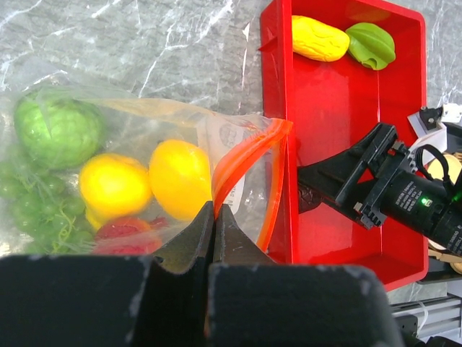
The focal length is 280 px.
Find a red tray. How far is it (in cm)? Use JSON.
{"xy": [334, 101], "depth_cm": 46.9}
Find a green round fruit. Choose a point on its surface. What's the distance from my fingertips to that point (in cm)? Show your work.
Where the fingertips would meet: pixel (218, 209), depth ≈ 14.9 cm
Green round fruit: pixel (60, 130), depth ≈ 23.9 cm
Forward = object depth - fingertip depth = 23.9 - 14.9 = 9.0 cm
Right of the fingertips ≈ -13.9 cm
Down from the fingertips ≈ -5.6 cm
Distance = sqrt(forward^2 + right^2 + down^2) = sqrt(9.0^2 + (-13.9)^2 + (-5.6)^2) = 17.5 cm
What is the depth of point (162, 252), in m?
0.081
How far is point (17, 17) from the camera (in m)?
0.277
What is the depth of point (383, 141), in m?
0.294
